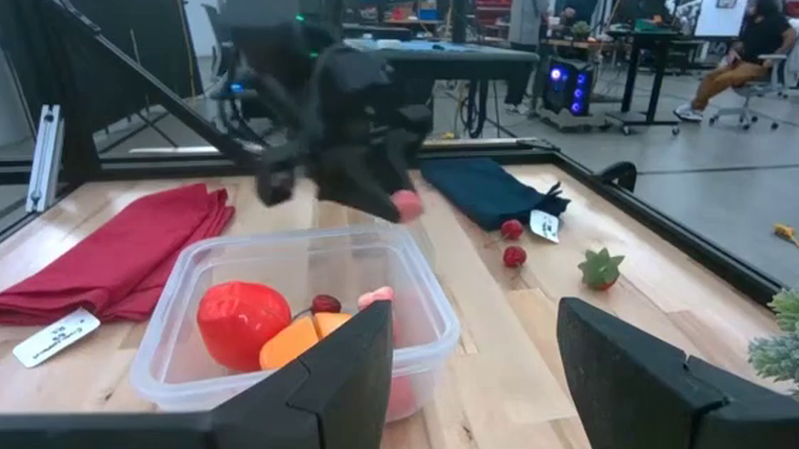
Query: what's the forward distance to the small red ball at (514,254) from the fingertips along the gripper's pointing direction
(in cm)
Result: 33.0 cm
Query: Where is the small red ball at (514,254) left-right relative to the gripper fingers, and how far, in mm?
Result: 70 mm right
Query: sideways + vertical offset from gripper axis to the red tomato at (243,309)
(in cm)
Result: 13.4 cm left, 9.3 cm down
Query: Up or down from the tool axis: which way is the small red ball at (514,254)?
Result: down
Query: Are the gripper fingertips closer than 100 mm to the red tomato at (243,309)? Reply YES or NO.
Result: NO
